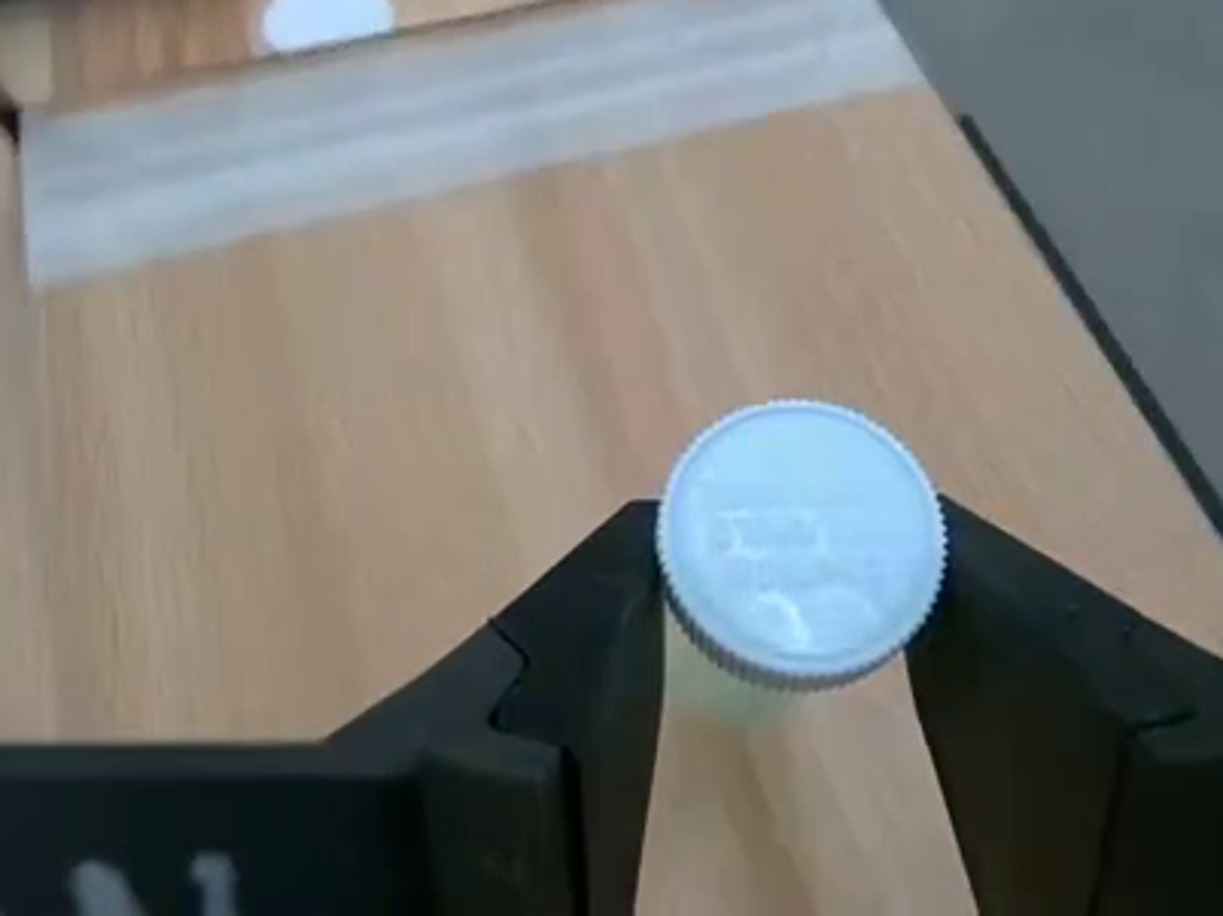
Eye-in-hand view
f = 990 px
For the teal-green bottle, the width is 1.0 inches.
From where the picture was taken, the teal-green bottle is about 3.4 inches away.
